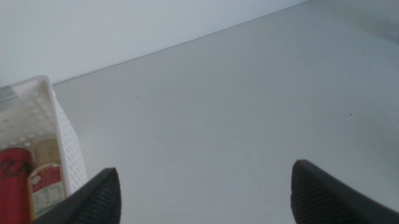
- forward fingertip travel left to the yellow tea bottle at (46, 180): 0.253 m.
- fingertips to the red can at (13, 186) along approach axis: 0.239 m.
- the dustbin at (62, 140) fingertip range: 0.299 m.
- lateral correction for the yellow tea bottle at (46, 180): Left.
- the red can at (13, 186) left/right of gripper: Left.
